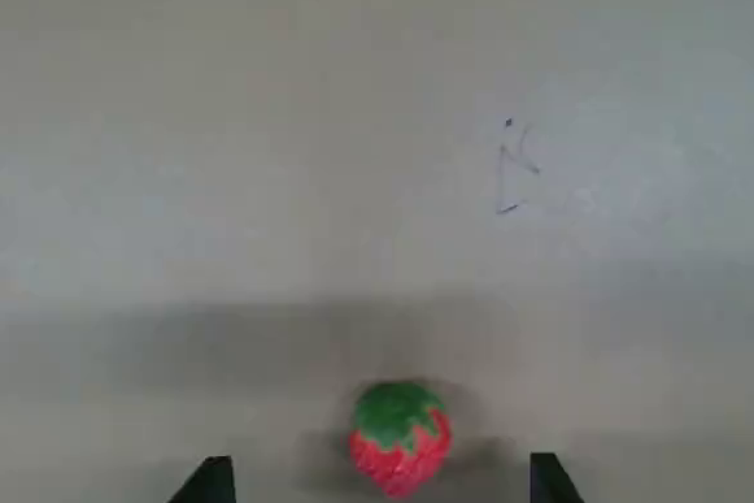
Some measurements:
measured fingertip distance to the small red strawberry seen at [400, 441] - 0.4 inches.
